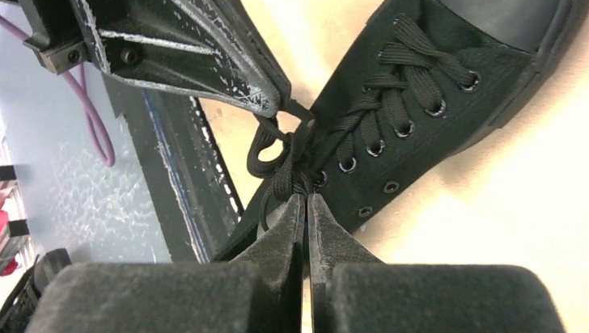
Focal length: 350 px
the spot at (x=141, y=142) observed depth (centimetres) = 37.8
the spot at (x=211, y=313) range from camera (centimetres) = 3.2
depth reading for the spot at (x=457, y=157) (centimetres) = 19.0
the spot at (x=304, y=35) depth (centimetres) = 24.9
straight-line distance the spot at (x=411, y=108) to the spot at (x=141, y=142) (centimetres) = 30.8
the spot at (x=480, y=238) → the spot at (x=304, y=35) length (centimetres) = 17.4
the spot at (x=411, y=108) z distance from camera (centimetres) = 15.7
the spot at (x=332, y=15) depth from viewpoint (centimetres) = 23.3
